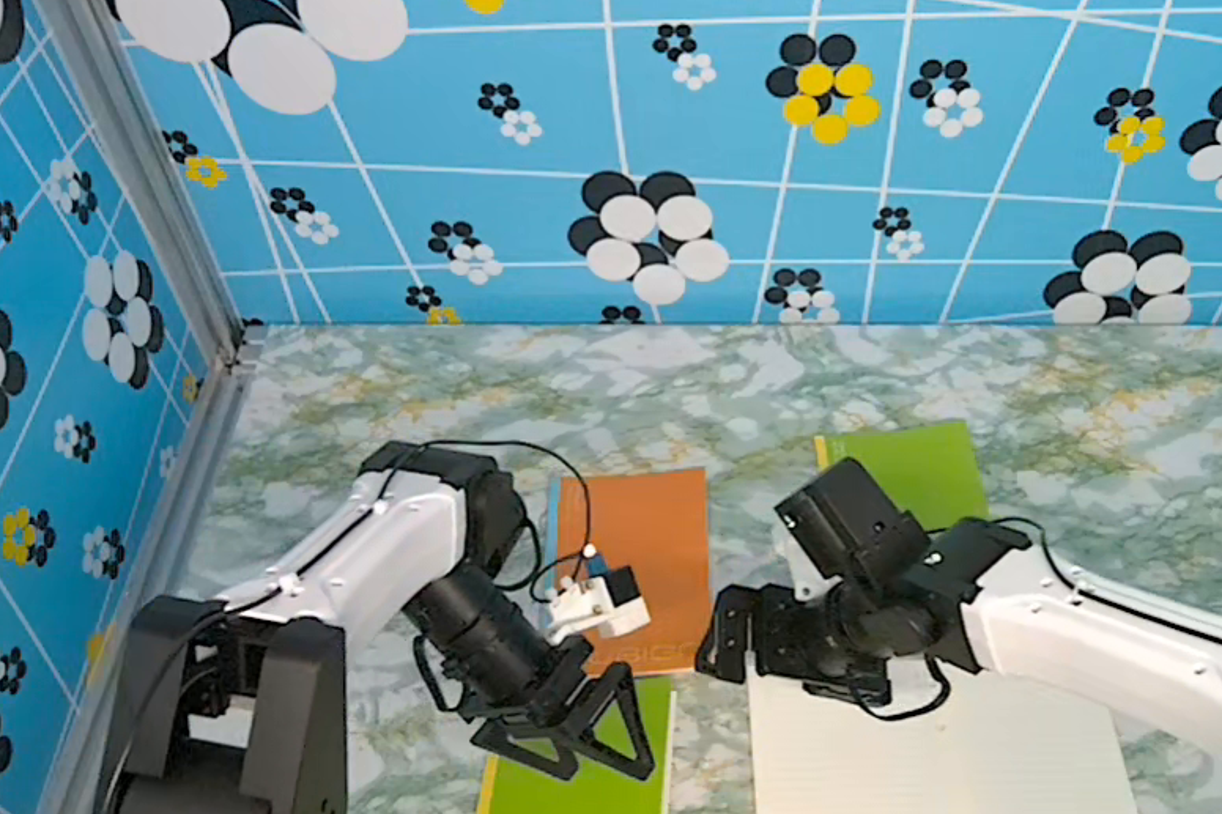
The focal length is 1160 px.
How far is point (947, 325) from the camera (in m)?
1.254
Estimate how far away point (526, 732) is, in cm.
75.0
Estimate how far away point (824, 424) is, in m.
1.159
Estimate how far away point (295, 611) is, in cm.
52.9
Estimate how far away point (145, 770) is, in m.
0.497
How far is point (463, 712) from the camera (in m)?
0.799
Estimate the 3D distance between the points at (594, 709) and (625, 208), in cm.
56.9
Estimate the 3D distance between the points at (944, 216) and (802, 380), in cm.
21.7
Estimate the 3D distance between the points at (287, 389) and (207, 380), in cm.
13.2
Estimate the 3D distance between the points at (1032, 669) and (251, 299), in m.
0.940
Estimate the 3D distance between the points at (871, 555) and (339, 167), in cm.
67.1
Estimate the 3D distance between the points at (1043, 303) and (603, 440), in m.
0.496
